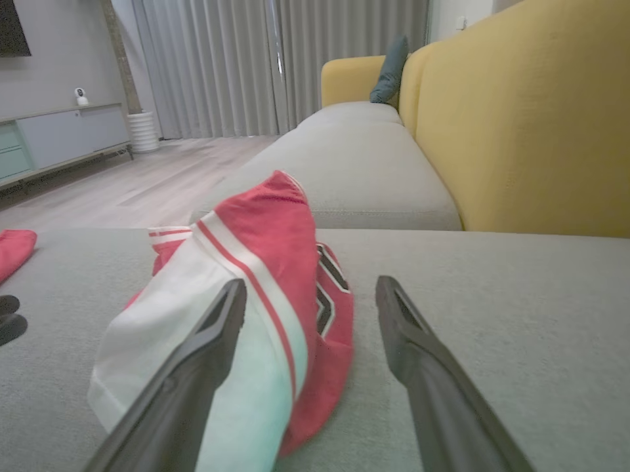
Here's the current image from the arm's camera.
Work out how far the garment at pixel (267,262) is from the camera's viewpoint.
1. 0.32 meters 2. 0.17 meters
2
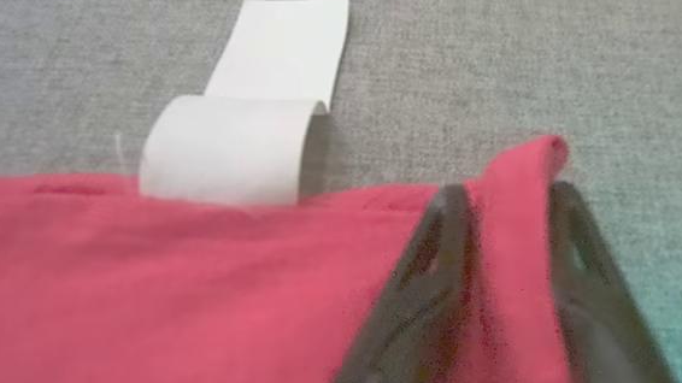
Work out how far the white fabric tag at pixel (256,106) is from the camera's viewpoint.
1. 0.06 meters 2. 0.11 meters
2
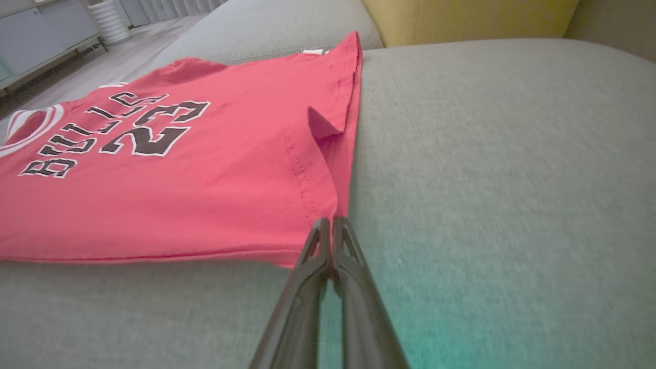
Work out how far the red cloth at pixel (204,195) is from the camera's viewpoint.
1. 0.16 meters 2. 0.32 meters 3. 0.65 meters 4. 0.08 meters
1
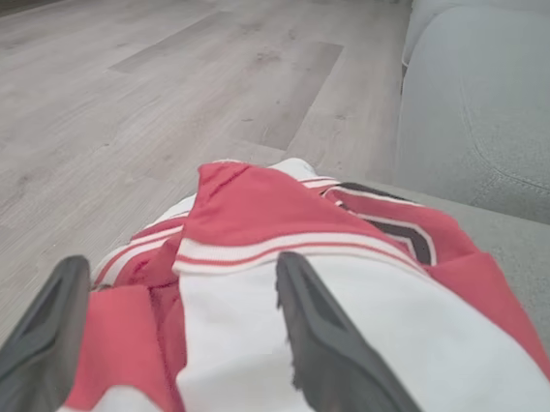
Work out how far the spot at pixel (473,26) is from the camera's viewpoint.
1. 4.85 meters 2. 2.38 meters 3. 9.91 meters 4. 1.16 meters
4
